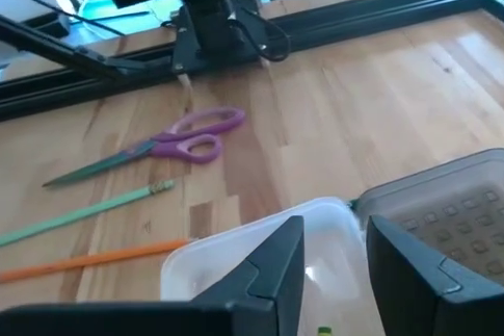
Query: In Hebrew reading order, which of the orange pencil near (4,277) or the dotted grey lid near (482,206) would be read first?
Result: the dotted grey lid
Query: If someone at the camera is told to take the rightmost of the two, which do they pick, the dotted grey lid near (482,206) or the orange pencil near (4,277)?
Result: the dotted grey lid
